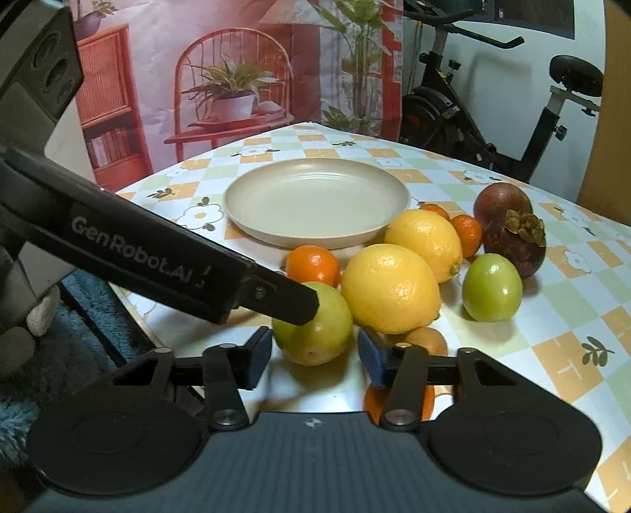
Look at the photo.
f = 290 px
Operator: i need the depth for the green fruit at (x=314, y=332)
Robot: 12.9cm
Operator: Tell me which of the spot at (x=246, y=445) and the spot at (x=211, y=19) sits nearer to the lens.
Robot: the spot at (x=246, y=445)
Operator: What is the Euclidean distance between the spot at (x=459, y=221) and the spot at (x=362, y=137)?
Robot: 40.8cm
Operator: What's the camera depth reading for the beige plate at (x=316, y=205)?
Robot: 32.1cm
